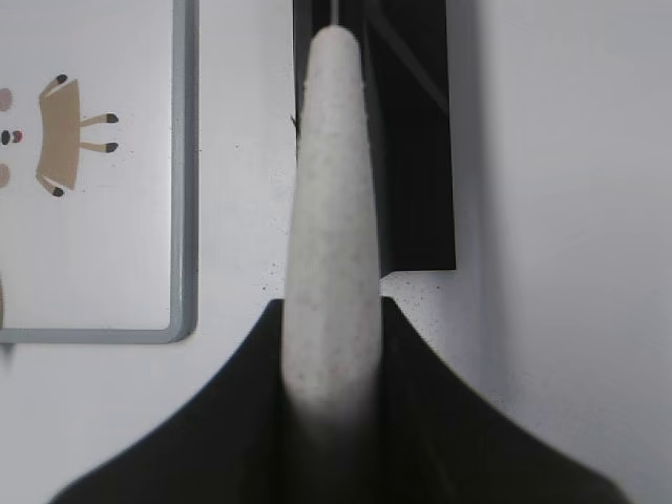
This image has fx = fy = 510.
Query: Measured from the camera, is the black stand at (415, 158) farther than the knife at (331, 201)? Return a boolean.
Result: True
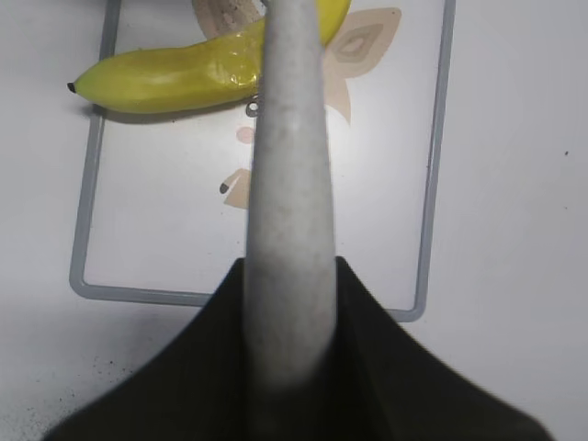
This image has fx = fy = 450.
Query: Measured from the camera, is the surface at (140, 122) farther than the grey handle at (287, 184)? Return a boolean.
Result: True
